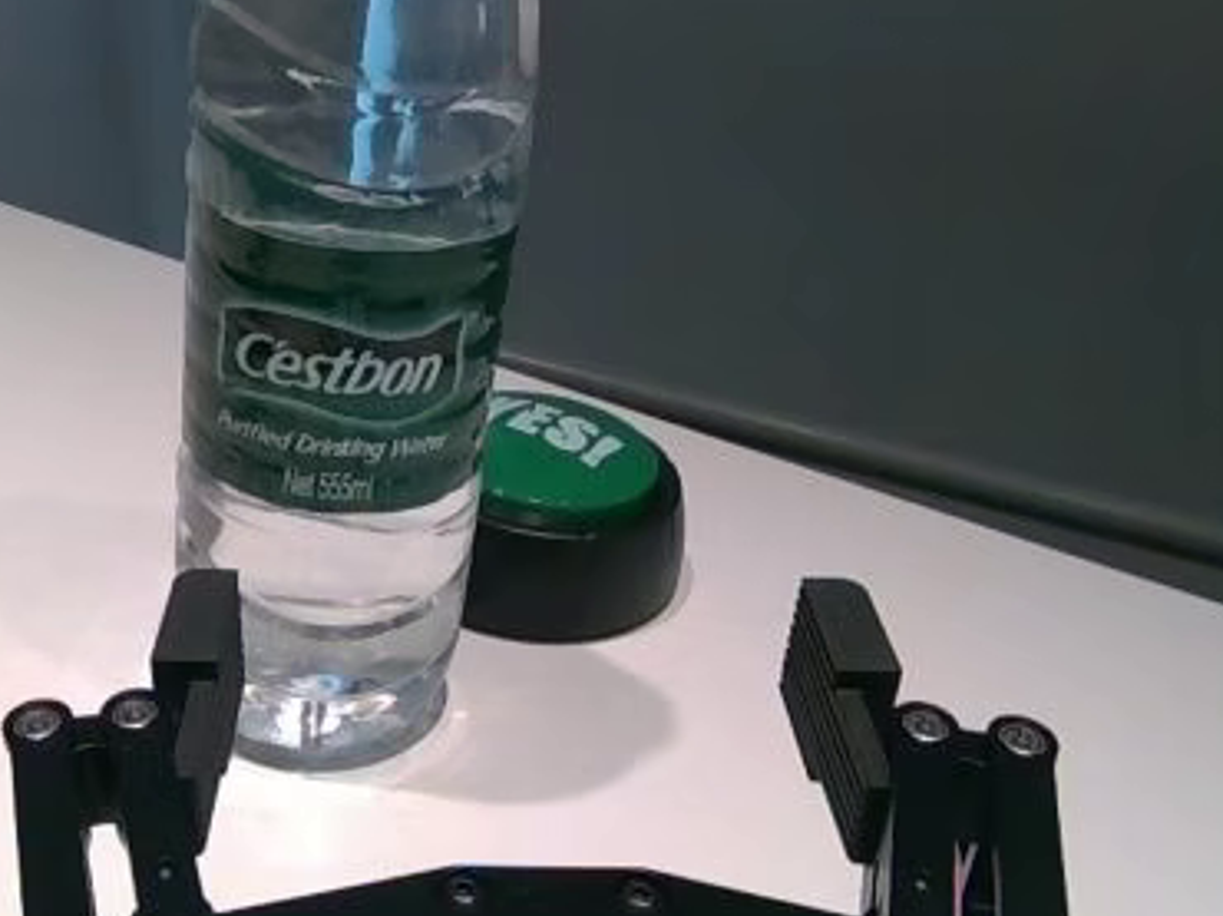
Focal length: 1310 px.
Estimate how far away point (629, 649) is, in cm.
31.8
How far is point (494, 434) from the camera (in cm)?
33.1
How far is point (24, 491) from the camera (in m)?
0.350
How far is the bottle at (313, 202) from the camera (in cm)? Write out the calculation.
Actual size ≈ 5.5 cm
Opposite edges: (191, 195), (521, 214)
Size in the image = √((521 − 191)² + (214 − 195)²) = 331 px
Depth = focal length × actual size ÷ size in the image = 1310 × 5.5 ÷ 331 = 21.8 cm
